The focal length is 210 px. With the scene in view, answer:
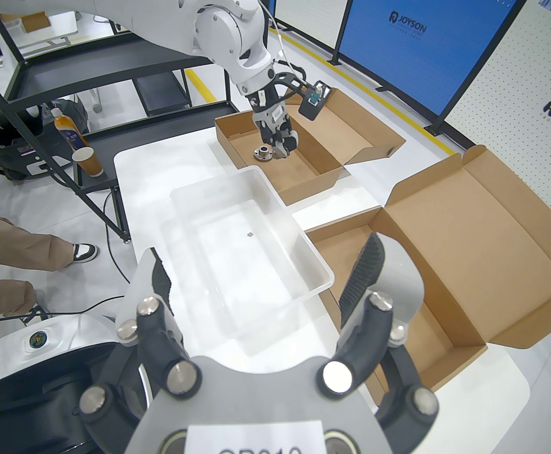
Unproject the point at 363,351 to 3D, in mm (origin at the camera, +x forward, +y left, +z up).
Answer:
(64, -31, -39)

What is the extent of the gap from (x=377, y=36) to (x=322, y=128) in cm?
203.9

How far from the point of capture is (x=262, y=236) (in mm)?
468

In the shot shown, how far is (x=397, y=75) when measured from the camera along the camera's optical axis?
5.797 feet

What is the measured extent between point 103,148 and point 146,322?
1154 mm

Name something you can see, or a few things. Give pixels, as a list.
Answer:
- clear tray (316,262)

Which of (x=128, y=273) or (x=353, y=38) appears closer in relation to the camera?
(x=128, y=273)

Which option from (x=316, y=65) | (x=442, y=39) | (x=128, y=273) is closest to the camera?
(x=128, y=273)

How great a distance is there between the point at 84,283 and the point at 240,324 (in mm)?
973

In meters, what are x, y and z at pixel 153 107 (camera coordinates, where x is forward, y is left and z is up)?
(1.576, 0.881, 0.943)

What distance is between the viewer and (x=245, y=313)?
388 mm

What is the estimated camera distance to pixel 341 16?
1864 mm

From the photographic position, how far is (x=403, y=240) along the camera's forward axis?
0.424 m

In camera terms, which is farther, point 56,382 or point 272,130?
point 56,382

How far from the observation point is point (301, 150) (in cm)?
61.9

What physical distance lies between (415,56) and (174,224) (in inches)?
91.97

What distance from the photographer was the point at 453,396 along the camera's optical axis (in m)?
0.332

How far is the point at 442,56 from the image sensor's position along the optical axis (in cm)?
142.1
